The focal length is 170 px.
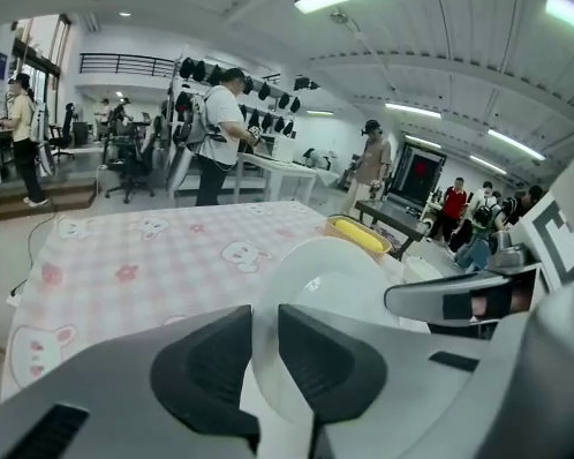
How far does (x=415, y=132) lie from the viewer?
15.589 feet

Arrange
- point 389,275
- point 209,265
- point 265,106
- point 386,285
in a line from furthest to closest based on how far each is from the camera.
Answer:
point 265,106 > point 389,275 > point 209,265 > point 386,285

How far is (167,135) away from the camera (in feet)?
5.846

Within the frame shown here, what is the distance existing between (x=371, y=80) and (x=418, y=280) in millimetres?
4702

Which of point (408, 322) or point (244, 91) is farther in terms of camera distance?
point (244, 91)

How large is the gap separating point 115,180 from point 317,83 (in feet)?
14.978

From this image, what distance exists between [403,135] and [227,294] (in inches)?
276.52

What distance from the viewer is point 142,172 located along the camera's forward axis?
185.8 centimetres

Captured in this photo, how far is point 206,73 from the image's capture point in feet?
5.260

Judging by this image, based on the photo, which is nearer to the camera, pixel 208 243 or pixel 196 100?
pixel 208 243

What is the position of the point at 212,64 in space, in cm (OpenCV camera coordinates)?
(-86.7, -208.7, 153.6)

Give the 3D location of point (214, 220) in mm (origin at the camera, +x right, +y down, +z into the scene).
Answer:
(-169, -20, 387)

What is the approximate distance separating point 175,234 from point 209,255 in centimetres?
9.1

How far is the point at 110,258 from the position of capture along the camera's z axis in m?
0.190

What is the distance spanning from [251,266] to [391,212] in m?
1.597

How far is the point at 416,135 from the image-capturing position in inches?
186.81

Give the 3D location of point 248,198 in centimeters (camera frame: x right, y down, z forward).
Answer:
(-60.6, -48.5, 267.8)

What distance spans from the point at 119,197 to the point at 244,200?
5.990 ft

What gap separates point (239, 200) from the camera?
2.553 meters

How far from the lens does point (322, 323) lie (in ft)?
0.294

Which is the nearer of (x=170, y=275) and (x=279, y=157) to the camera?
(x=170, y=275)

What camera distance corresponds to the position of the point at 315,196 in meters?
4.097

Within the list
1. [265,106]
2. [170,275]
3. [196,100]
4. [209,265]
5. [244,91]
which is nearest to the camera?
[170,275]
